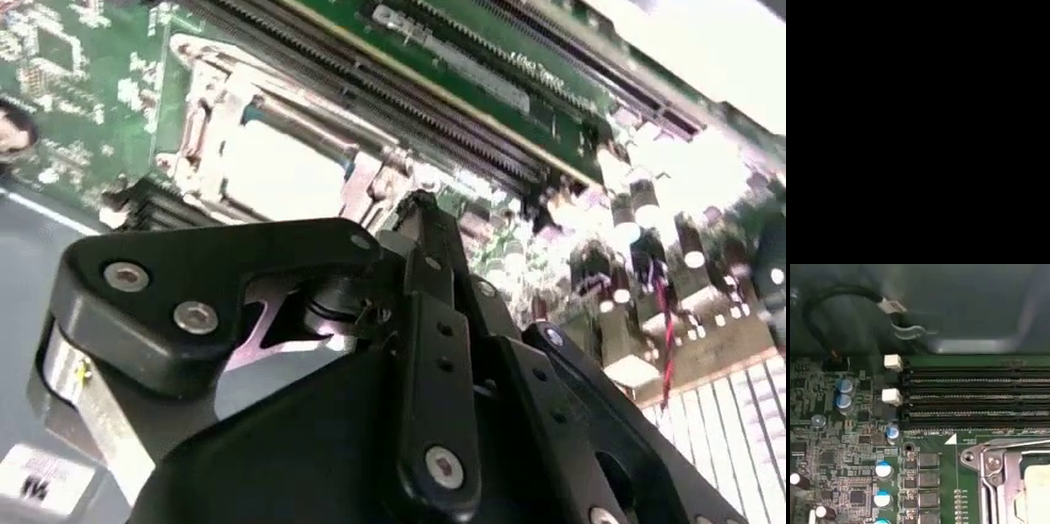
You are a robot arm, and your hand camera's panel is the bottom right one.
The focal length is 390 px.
Please tell me the depth of the metal-framed motherboard socket located at (991,494) as seen from the camera. Reply in plain English.
Depth: 7.7 in.

Say whether pixel (796,269) sits closer to the lens than pixel (1047,409) does. (Y/N)
Y

If I'm looking through this camera, how far away is pixel (805,356)? Reply in plain English.
Roughly 9.4 in from the viewpoint.

So is pixel (803,298) further from the camera than 4 in, would you say? (Y/N)
Y

At what distance from the camera does pixel (986,464) appear? Reply in plain English.
Somewhere near 7.9 in.

Distance of pixel (1035,501) from the lens? Reply in plain English.
Its depth is about 7.5 in.

